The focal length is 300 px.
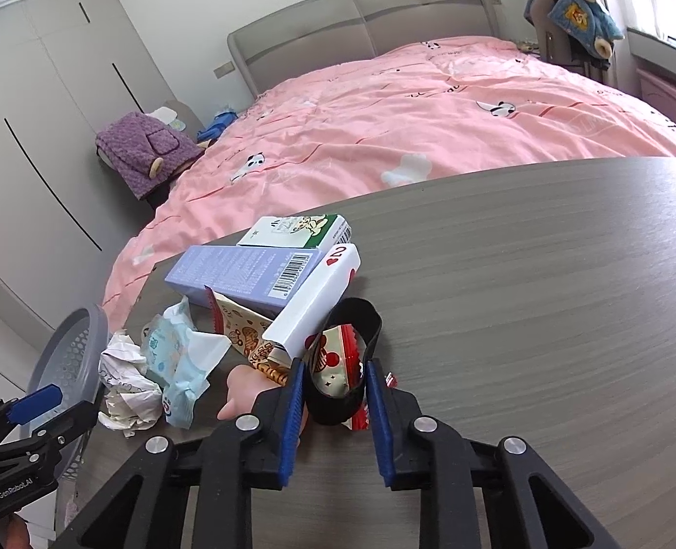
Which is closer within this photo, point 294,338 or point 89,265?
point 294,338

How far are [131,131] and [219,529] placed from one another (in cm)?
165.0

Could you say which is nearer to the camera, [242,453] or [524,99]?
[242,453]

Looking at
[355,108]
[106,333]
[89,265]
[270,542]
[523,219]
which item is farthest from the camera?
[89,265]

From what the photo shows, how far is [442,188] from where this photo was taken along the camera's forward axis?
0.227 m

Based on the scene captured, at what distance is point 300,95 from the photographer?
1189 mm

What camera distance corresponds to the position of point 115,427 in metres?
0.144

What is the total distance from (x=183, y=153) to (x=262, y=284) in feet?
5.030

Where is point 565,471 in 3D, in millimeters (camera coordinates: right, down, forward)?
(97, 81, 78)

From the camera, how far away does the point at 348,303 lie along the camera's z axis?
14.6 cm

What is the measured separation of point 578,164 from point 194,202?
684mm

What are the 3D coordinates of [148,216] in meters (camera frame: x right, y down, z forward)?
(-1.153, -0.369, 1.543)

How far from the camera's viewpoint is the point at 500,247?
0.170 metres

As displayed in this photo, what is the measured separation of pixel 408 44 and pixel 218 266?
210.3 centimetres

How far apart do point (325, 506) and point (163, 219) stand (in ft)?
2.598

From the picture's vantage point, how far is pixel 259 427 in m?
0.072

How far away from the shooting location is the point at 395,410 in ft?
0.273

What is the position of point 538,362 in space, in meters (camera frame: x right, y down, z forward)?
(0.097, 0.041, 0.117)

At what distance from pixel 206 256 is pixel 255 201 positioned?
322 mm

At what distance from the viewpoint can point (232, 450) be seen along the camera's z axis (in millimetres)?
62

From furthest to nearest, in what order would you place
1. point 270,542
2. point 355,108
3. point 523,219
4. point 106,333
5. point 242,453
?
point 355,108 → point 106,333 → point 523,219 → point 270,542 → point 242,453

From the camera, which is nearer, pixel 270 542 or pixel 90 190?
pixel 270 542

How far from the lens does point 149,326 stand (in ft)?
0.604
